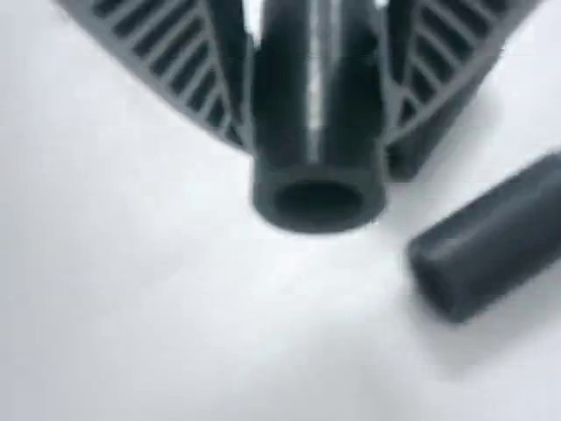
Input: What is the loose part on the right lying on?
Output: It's lying on a plain white surface.
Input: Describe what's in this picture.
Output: A blurry wrist-camera view of ribbed gripper fingers around a dark hollow cylinder, with another dark cylinder lying on a white surface.
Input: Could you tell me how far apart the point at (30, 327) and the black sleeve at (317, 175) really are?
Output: about 9.1 inches
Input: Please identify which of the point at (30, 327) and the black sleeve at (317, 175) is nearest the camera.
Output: the black sleeve at (317, 175)
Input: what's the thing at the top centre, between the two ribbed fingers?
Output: a dark, shiny hollow cylinder
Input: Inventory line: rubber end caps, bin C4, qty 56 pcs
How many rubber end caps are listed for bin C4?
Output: Bin C4 is listed with 56 pcs.
